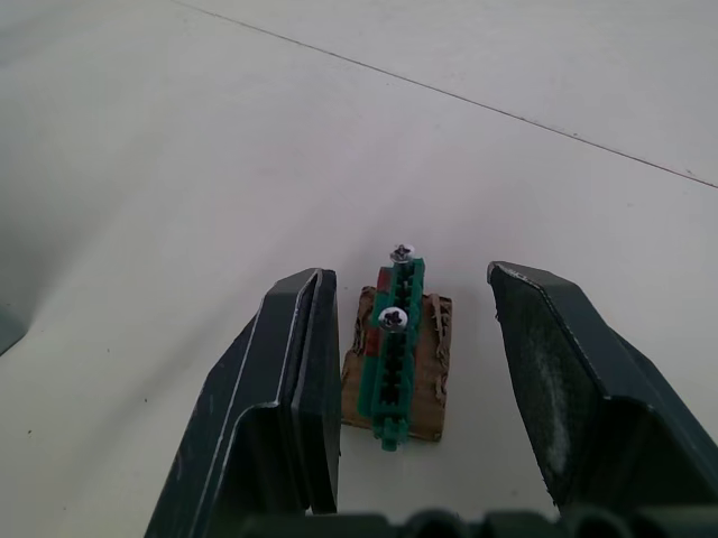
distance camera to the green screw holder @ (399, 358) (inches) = 4.0
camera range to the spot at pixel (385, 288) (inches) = 4.6
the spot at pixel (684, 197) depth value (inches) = 5.7
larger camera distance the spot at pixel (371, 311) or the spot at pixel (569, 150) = spot at pixel (569, 150)
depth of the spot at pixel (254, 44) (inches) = 8.6
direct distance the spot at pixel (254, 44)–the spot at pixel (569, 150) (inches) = 6.2
